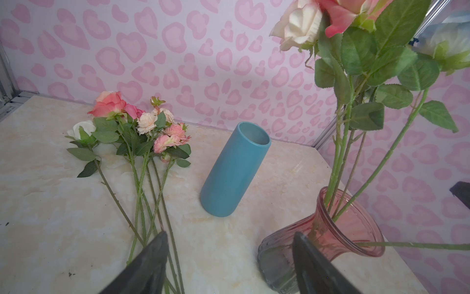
The depth of the tall blue vase at [239, 161] is 30 centimetres.
The z-distance from the camera to the bloom at [297, 27] is 19 centimetres.
The tall blue vase at [239, 161] measures 8 centimetres across.
From one end to the other, the tall blue vase at [239, 161] is roughly 22 centimetres.
